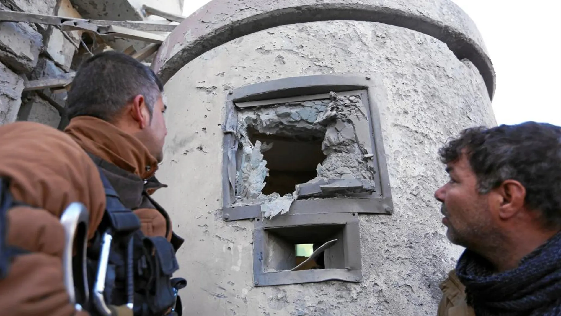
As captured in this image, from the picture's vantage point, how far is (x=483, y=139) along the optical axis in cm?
149

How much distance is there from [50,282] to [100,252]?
0.25 m

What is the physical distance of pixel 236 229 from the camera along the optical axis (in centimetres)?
201

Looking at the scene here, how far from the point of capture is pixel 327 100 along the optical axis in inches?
90.2

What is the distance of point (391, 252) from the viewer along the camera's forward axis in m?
1.88

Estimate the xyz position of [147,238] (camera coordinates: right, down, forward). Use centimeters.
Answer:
(-36, 22, 119)

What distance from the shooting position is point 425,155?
2162 millimetres

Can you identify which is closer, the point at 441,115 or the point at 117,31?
the point at 441,115

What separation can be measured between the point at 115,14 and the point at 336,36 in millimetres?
3036

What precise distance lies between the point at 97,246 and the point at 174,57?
6.47 feet

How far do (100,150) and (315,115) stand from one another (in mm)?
1310

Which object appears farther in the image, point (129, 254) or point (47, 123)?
point (47, 123)

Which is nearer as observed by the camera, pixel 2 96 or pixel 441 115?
pixel 441 115

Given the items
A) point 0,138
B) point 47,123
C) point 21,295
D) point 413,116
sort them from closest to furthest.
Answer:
point 21,295 → point 0,138 → point 413,116 → point 47,123

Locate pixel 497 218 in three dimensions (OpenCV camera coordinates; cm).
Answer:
(69, 19, 138)

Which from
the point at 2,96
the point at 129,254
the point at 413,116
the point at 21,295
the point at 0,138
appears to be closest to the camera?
the point at 21,295

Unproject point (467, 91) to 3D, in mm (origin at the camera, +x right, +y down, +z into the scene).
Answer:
(1108, -396, 2590)

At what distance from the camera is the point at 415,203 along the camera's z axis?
6.61 feet

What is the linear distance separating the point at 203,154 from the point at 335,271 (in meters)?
0.91

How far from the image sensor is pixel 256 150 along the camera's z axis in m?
2.31

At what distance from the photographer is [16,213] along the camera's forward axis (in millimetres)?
721

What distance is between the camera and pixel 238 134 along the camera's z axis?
2.29 meters

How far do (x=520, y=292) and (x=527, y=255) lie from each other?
11 centimetres
